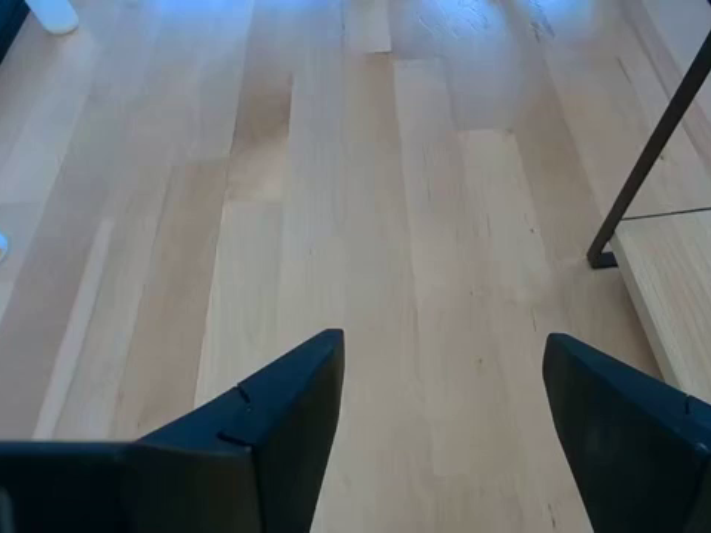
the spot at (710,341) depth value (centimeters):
24
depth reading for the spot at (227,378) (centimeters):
31
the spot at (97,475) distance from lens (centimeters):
4
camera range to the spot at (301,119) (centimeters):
42
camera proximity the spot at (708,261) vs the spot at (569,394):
spot at (569,394)
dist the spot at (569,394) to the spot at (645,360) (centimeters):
24
